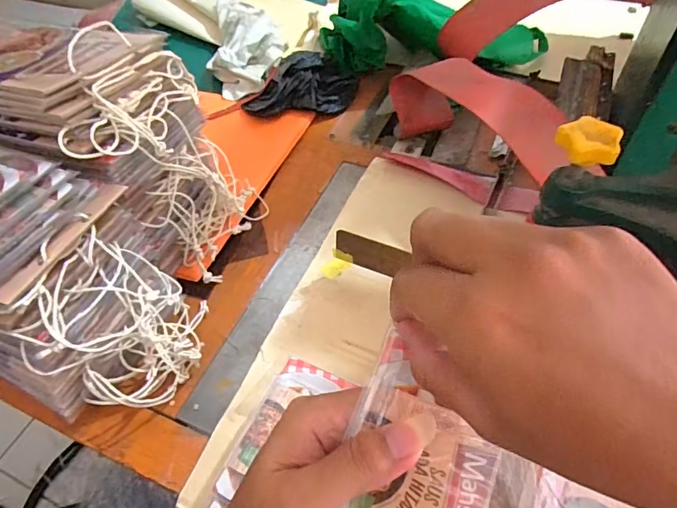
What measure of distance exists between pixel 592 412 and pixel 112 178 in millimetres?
376

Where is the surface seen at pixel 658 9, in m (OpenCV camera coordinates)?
(0.396, -0.303, 0.551)

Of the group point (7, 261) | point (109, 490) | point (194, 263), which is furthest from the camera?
point (109, 490)

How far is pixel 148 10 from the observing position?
37.62 inches

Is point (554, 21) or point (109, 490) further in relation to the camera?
point (109, 490)

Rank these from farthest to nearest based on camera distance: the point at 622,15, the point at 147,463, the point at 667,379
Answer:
1. the point at 622,15
2. the point at 147,463
3. the point at 667,379

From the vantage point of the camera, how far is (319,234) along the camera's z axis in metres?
0.55

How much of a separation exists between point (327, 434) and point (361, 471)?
0.088 ft

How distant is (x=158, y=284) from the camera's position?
438 mm

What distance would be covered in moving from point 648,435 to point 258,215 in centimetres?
49.5

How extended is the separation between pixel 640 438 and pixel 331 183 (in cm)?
51.4

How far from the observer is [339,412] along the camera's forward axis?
0.23m

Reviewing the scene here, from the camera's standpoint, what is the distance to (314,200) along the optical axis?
1.965 feet

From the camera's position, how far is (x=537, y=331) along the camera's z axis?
0.14 m

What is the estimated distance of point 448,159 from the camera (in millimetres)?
637

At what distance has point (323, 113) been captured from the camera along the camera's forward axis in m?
0.72

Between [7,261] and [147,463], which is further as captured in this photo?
[147,463]

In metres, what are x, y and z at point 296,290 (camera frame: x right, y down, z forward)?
(-0.047, 0.041, 0.496)

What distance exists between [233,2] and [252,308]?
0.69m

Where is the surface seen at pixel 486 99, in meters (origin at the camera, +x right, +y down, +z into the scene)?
(0.164, -0.171, 0.495)

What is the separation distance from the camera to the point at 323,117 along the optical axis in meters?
0.72

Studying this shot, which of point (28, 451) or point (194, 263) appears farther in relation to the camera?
point (28, 451)

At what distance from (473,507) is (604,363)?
0.397 ft
